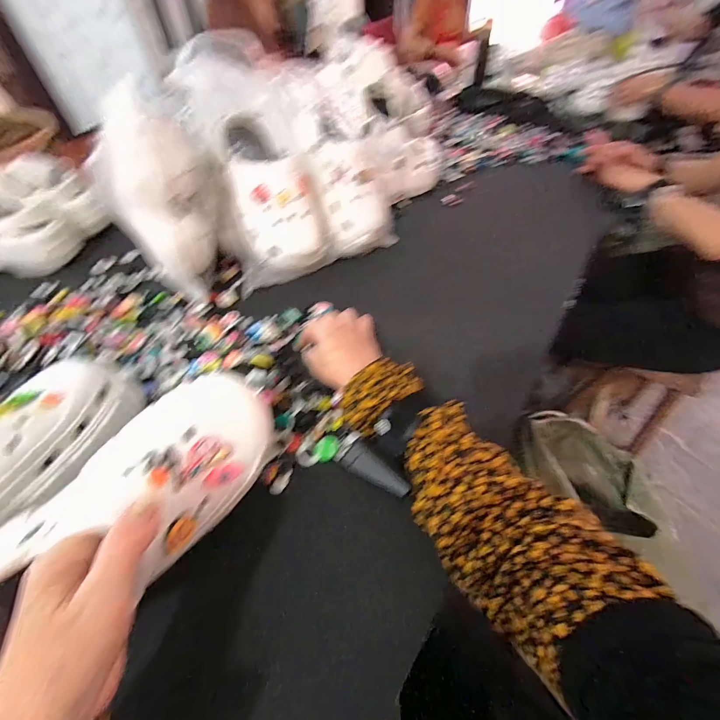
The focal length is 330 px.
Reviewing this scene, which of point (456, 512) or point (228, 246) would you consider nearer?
point (456, 512)

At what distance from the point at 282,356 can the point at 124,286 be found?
1.057 feet

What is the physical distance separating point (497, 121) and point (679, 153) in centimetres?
99.3

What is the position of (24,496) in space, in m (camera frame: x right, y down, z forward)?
(-0.280, 0.114, 0.276)

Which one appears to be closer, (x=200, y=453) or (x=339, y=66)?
(x=200, y=453)

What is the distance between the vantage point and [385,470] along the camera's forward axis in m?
0.313

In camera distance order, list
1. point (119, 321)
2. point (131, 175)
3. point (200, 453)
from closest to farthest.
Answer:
point (200, 453) → point (131, 175) → point (119, 321)

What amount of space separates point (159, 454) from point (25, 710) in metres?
0.122

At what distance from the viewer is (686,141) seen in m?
1.322

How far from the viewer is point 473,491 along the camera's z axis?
26.9 centimetres

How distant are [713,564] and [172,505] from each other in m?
1.461

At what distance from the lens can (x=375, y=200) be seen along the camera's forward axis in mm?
563

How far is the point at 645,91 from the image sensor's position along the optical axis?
1333 mm

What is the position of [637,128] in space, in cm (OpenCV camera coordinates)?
(86.0, -71.7, 102.2)

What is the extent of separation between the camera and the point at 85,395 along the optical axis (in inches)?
12.35

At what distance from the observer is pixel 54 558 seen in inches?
7.00

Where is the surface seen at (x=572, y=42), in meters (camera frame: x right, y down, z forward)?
(1.063, -1.588, 1.650)

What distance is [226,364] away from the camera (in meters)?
0.431

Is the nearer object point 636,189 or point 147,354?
point 147,354

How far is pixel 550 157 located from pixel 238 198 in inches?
33.01

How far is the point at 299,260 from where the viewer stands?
526 mm

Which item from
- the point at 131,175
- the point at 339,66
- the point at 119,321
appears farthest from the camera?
the point at 339,66

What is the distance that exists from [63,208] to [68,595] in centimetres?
66.0
